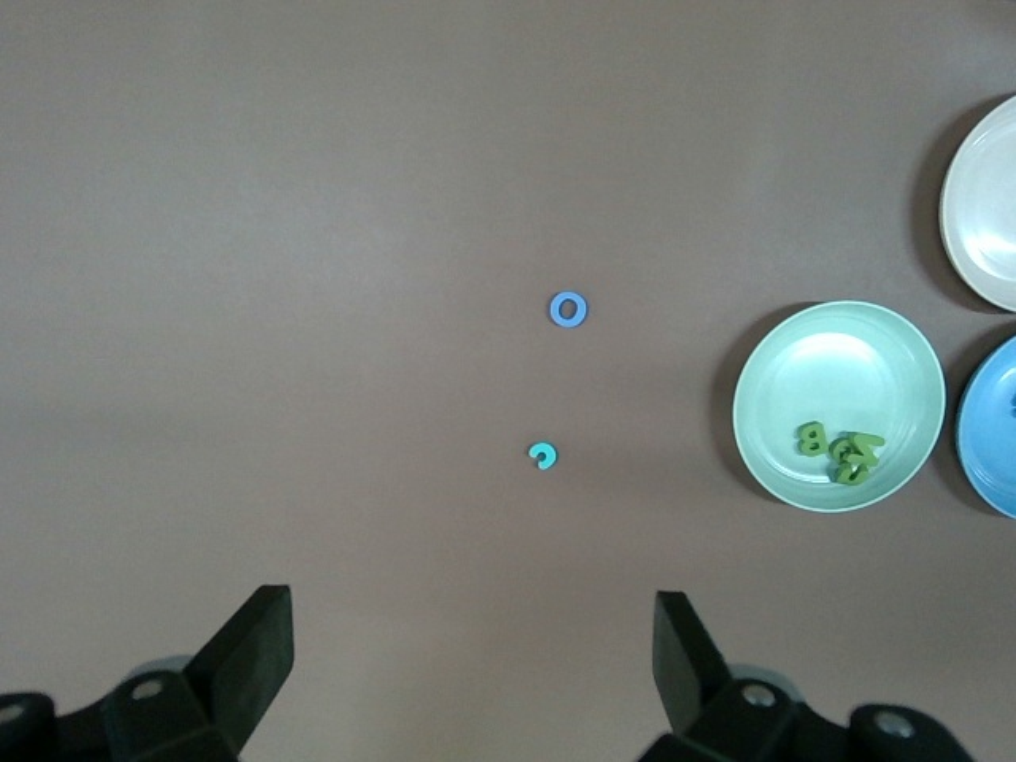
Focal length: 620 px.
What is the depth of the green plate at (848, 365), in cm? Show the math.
Real size ≈ 19.8 cm
Edges: (734, 407), (943, 407)
Size in pixels = 943 − 734 = 209 px
Distance = focal length × real size / size in pixels = 620 × 19.8 / 209 = 58.7 cm
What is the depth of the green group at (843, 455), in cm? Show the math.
Real size ≈ 7.6 cm
Edges: (798, 445), (876, 463)
Size in pixels = √((876 − 798)² + (463 − 445)²) = 80 px
Distance = focal length × real size / size in pixels = 620 × 7.6 / 80 = 58.9 cm
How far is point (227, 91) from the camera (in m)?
0.535
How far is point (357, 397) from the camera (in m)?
0.577
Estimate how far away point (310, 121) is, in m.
0.540
